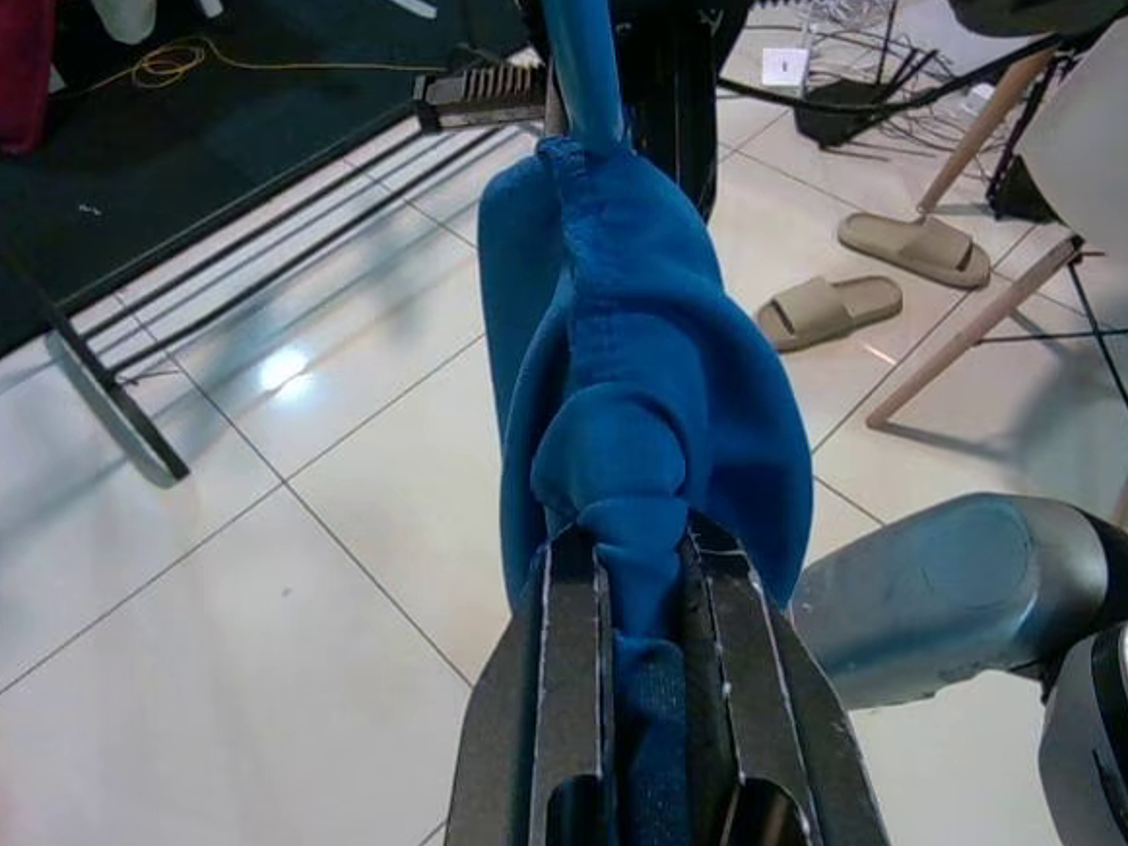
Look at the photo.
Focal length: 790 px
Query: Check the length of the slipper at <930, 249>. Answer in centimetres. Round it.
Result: ~24 centimetres.
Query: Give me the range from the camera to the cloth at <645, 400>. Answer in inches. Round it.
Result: ~4 inches.
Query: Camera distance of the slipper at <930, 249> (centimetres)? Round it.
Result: ~131 centimetres.
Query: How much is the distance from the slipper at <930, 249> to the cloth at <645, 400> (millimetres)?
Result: ~1384 millimetres.
